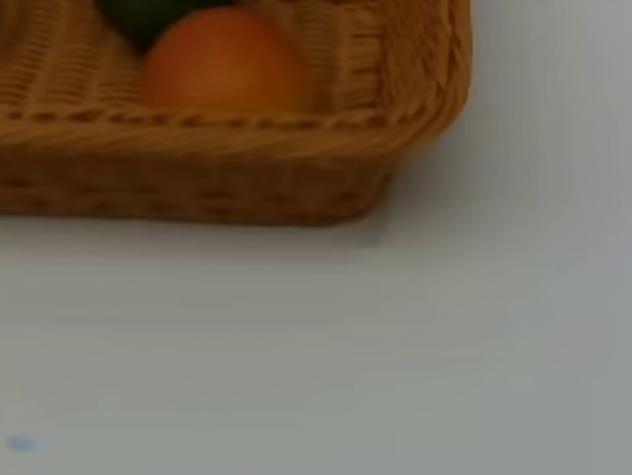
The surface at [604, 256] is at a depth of 21.5 in.
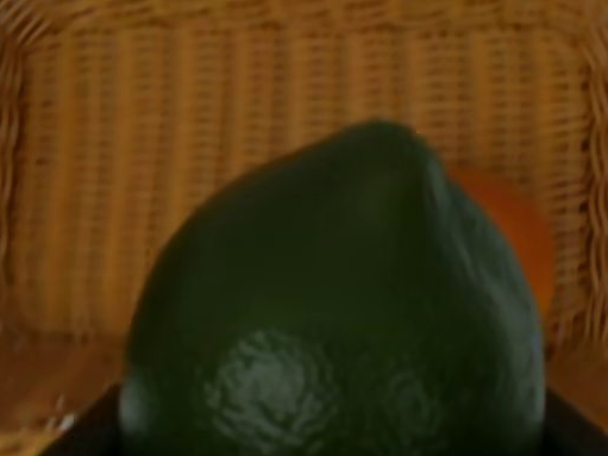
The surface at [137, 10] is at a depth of 12.7 in.
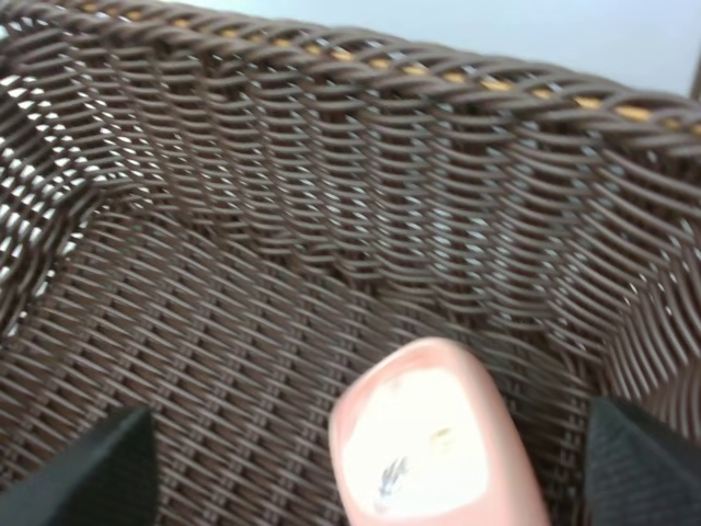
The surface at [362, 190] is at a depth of 12.4 in.
